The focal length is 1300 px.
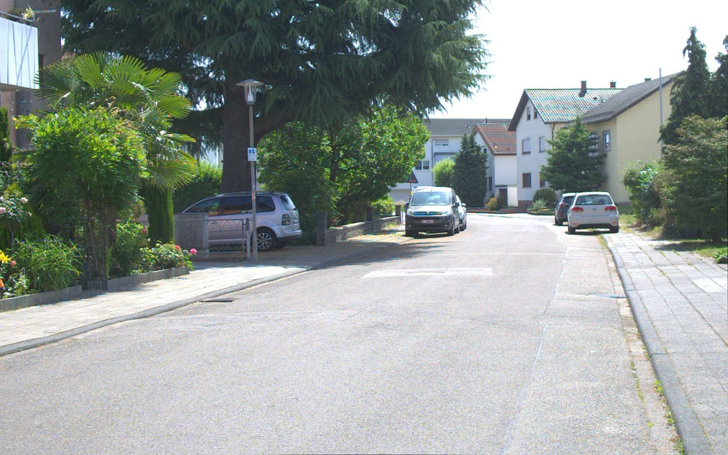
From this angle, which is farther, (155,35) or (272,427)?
(155,35)

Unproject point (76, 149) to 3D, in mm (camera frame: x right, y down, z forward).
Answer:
(-4385, -1124, 20013)

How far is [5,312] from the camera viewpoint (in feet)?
56.2

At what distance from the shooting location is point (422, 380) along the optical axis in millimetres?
10651

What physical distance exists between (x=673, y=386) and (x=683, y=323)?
491 cm

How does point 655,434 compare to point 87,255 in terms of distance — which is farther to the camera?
point 87,255

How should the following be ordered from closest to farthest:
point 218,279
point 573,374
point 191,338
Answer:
point 573,374
point 191,338
point 218,279

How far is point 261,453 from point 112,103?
15.3m

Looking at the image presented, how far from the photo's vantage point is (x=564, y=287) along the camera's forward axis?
67.7 feet

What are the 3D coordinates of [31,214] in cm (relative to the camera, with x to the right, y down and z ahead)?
(-486, -12, 1913)

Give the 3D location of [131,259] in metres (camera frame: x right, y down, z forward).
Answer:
(-3.98, 0.62, 22.43)

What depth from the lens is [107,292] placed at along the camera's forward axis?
68.8ft

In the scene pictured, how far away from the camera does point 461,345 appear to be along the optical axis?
12961 millimetres

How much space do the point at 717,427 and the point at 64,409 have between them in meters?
4.62

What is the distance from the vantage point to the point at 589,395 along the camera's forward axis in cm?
990

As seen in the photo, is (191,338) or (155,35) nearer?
(191,338)

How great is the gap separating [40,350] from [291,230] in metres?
21.8

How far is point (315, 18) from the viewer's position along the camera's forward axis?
106 feet

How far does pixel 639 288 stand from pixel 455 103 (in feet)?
73.7

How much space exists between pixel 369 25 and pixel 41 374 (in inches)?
867

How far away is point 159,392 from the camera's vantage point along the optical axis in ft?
33.3

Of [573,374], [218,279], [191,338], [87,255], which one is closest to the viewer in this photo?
[573,374]

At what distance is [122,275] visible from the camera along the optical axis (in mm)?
22604
